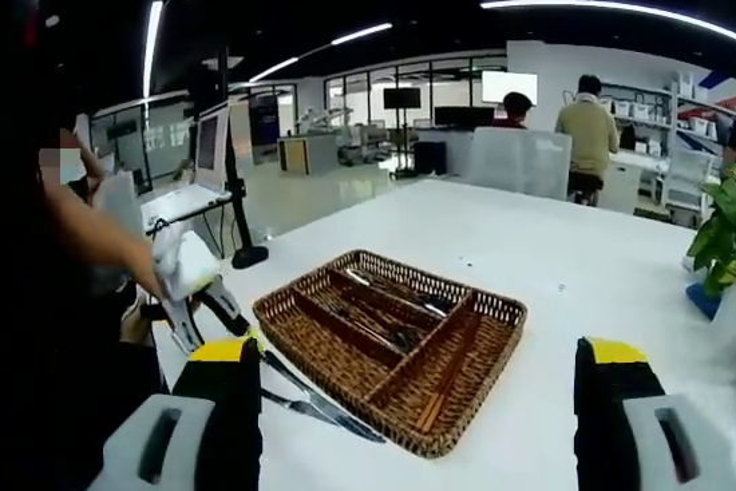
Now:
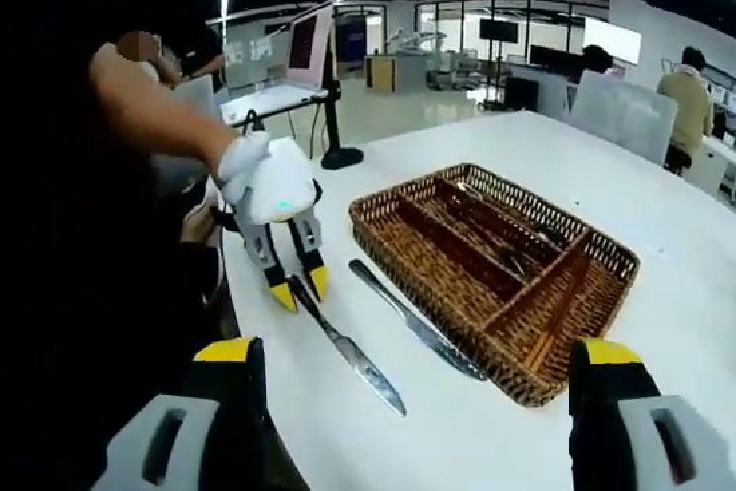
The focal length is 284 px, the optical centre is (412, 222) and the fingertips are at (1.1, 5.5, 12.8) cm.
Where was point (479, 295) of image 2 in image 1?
[372, 370]
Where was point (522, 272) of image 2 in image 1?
[407, 344]
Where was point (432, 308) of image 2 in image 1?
[329, 388]
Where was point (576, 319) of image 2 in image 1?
[468, 375]
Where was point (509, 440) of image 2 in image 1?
[416, 489]
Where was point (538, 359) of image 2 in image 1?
[431, 417]
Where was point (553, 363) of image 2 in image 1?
[448, 417]
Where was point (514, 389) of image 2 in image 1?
[409, 446]
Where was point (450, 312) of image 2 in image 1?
[340, 390]
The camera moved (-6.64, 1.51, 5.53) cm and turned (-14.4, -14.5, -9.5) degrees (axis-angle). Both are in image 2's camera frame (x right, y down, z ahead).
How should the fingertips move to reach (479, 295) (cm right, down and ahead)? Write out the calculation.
Same point in image 1: (372, 370)
Lens distortion: too large to triangulate
Estimated depth: about 32.4 cm
Right of the camera: about 8.0 cm
Down from the camera: about 8.6 cm
Offset = (right, down, depth) - fingertips = (8.0, 8.6, 32.4) - (1.1, 5.5, 12.8) = (6.9, 3.1, 19.6) cm
Is that point where the fingertips would close? no
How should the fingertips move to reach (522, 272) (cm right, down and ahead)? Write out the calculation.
Same point in image 1: (407, 344)
Lens distortion: too large to triangulate
Estimated depth: about 34.6 cm
Right of the camera: about 14.3 cm
Down from the camera: about 6.5 cm
Offset = (right, down, depth) - fingertips = (14.3, 6.5, 34.6) - (1.1, 5.5, 12.8) = (13.2, 1.0, 21.8) cm
Is that point where the fingertips would close? no
